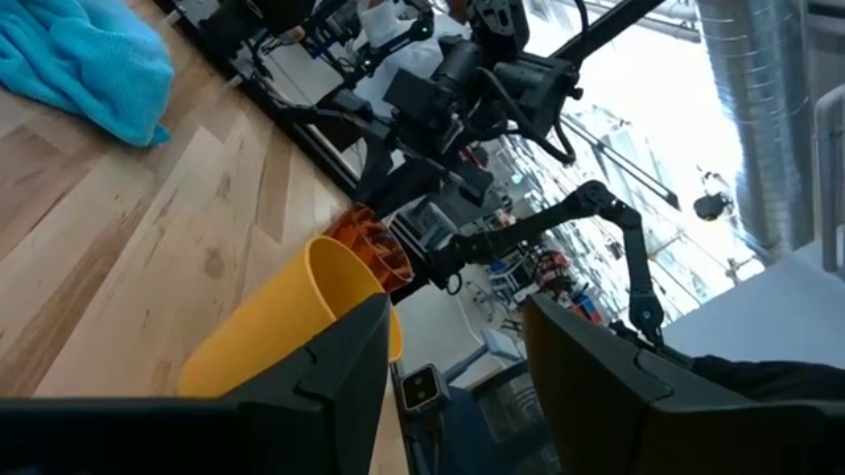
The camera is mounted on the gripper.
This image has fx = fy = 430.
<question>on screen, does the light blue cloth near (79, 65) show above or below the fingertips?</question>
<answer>above</answer>
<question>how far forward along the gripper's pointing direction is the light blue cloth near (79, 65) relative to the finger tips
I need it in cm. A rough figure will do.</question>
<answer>24 cm</answer>
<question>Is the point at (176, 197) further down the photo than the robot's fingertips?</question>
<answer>no</answer>
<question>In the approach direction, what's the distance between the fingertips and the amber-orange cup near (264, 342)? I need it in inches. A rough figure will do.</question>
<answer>4 in</answer>
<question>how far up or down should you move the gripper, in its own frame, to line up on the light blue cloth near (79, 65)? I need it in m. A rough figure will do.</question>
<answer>0.07 m up</answer>
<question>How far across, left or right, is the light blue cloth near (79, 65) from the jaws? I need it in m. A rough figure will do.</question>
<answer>0.27 m left</answer>
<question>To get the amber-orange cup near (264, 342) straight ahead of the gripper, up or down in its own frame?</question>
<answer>down</answer>
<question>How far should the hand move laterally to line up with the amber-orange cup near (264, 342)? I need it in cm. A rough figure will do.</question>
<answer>10 cm left</answer>
